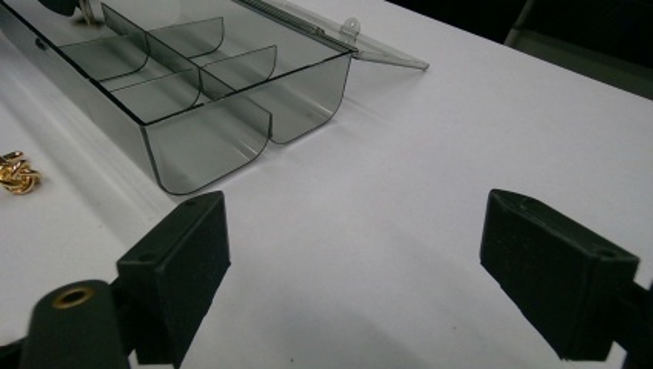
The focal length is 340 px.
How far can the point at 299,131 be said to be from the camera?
0.633ft

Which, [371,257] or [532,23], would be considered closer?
[371,257]

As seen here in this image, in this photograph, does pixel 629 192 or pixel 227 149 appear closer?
pixel 227 149

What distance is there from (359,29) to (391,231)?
25.2 cm

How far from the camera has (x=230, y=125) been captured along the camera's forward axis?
0.148 meters

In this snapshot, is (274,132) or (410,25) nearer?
(274,132)

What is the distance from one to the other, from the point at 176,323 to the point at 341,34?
318 millimetres

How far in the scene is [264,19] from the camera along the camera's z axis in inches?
8.77

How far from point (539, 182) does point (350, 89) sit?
13.9cm

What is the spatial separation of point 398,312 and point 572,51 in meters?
1.733

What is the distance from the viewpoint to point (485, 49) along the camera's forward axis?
1.159 ft

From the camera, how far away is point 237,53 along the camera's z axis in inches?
10.14

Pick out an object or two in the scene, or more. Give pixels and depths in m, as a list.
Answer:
- gold clip [17, 176]: 0.142 m

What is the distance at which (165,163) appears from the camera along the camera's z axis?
13.2 centimetres

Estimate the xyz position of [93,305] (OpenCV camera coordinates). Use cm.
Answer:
(-3.6, 1.9, 5.2)

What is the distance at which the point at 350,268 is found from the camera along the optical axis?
0.459 feet

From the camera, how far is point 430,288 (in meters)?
0.138

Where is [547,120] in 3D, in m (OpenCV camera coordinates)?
(0.172, -0.050, 0.259)
